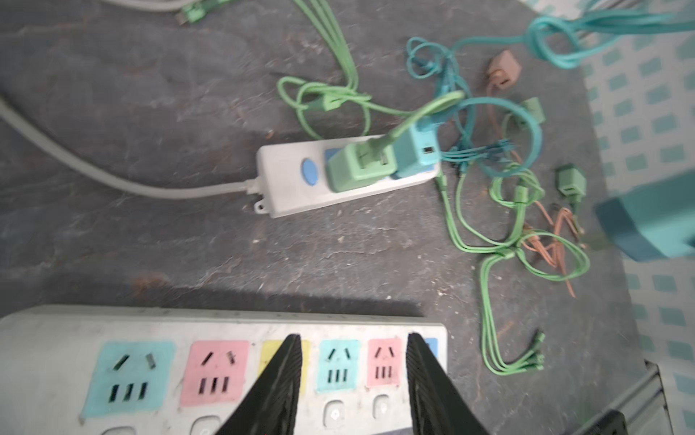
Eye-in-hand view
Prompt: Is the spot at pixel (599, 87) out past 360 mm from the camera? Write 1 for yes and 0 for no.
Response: 1

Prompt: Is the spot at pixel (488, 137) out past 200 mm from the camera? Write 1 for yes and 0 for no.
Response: 1

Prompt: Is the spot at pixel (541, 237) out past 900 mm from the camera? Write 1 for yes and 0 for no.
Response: 0

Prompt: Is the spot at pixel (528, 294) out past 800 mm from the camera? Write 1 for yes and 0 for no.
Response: 0

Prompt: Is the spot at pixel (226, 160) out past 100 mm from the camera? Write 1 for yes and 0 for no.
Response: 1

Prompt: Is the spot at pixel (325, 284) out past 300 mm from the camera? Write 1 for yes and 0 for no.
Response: 0

